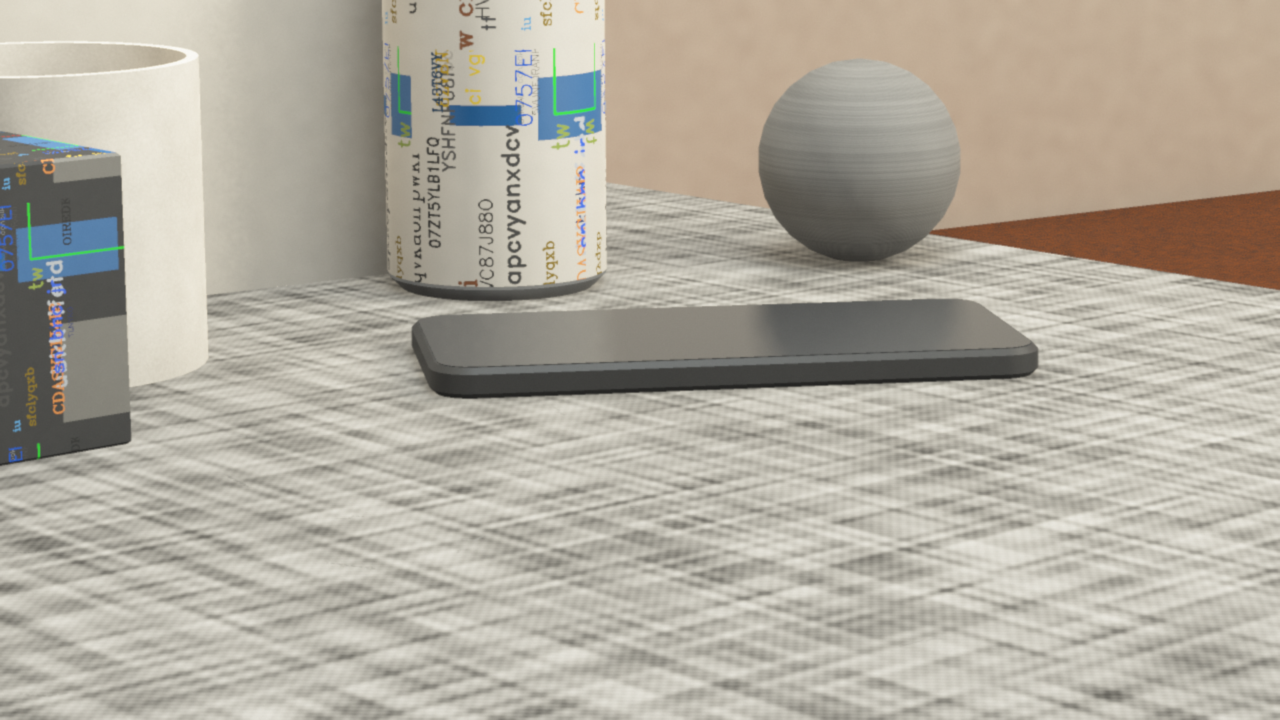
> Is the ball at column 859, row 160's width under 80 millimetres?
yes
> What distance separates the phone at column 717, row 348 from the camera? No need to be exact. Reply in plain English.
In camera coordinates, the phone at column 717, row 348 has a depth of 863 millimetres.
